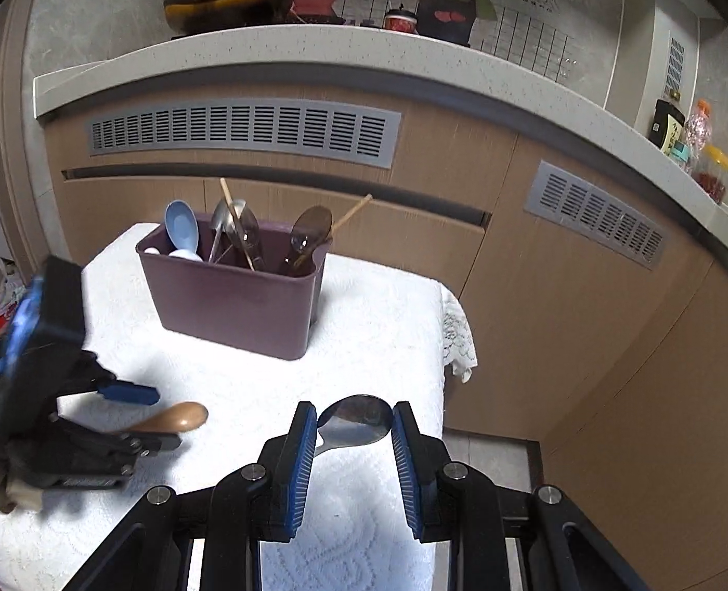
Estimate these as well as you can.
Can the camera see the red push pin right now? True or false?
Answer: false
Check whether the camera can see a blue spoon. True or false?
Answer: true
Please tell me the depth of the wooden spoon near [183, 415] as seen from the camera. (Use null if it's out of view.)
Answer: approximately 228 millimetres
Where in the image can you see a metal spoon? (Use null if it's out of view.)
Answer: [356, 420]
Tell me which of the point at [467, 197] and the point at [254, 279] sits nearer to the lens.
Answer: the point at [254, 279]
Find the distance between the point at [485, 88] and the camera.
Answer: approximately 298 millimetres
